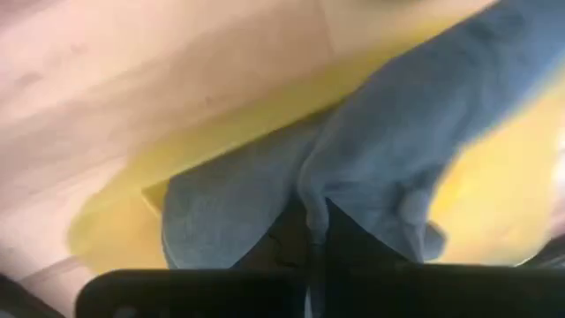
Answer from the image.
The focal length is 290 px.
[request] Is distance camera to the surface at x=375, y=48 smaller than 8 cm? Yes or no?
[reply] no
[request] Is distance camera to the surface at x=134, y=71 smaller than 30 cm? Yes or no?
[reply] yes
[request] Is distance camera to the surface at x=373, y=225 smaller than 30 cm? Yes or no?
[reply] yes
